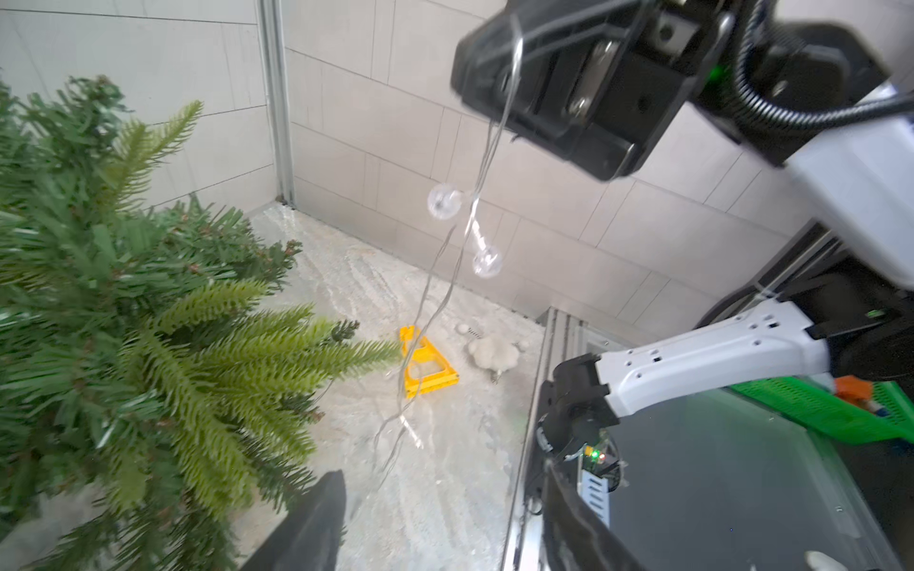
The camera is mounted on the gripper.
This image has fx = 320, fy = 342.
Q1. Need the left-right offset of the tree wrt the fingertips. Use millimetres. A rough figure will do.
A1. left 145 mm

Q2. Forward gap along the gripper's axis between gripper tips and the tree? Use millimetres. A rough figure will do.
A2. ~65 mm

